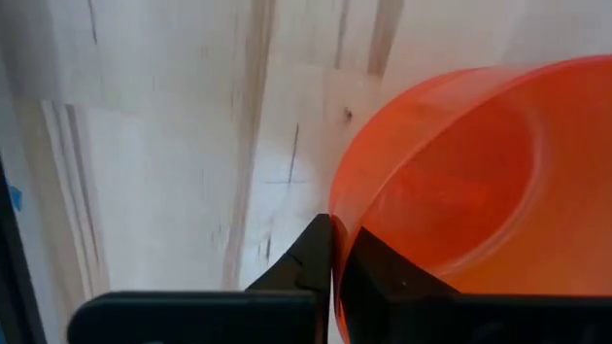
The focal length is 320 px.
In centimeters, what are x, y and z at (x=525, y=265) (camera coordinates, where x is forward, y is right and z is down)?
(13.8, 9.8, 4.2)

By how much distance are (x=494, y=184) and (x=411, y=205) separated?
3.8cm

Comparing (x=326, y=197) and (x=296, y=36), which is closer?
(x=296, y=36)

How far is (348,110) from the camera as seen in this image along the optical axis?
0.402 feet

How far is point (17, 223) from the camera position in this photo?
13.1 centimetres

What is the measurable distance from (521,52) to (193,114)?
0.413 feet

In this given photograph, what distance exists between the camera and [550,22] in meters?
0.11

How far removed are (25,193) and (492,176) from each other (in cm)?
19.3

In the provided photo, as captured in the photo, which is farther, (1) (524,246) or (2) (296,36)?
(1) (524,246)

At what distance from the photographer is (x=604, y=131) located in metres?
0.12

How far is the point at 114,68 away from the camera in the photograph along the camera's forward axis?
0.357ft

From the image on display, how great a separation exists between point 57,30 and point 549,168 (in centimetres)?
19.1

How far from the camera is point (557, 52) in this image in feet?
0.39

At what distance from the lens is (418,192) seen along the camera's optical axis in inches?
5.32

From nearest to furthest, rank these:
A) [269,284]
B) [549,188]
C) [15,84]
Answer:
[269,284]
[15,84]
[549,188]

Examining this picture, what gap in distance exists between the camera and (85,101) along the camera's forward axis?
113mm

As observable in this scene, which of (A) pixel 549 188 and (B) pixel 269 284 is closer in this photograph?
(B) pixel 269 284

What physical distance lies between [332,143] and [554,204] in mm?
101

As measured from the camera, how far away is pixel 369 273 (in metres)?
0.07

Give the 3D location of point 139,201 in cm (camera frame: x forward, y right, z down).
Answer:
(13.2, -7.0, 1.2)

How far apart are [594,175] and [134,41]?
0.18m

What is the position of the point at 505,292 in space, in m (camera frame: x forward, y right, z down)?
(0.134, 0.087, 0.052)

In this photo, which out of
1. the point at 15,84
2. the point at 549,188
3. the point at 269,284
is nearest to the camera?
the point at 269,284
